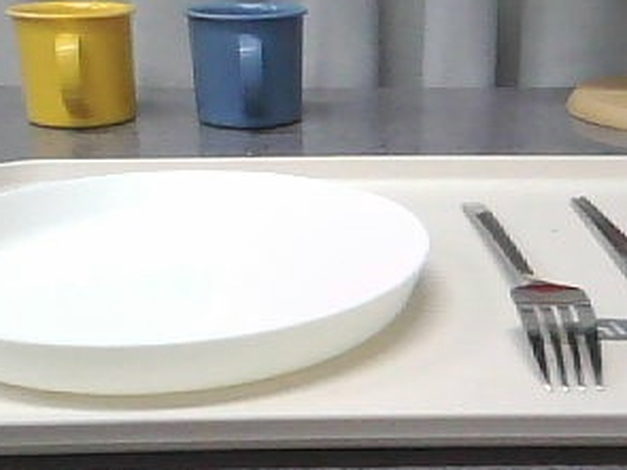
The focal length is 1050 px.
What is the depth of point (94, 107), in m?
0.629
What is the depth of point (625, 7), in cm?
74.8
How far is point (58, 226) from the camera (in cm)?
42.3
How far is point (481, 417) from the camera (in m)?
0.260
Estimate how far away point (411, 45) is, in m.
0.815
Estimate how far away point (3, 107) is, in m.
0.778
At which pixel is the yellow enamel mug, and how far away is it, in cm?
(75, 56), 60.6 cm
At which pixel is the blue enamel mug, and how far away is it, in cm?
(247, 54), 60.2 cm
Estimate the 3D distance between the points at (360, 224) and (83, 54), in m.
0.286
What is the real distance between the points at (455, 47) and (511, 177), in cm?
29.2
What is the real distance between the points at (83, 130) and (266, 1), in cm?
25.1
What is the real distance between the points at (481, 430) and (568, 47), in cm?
57.5
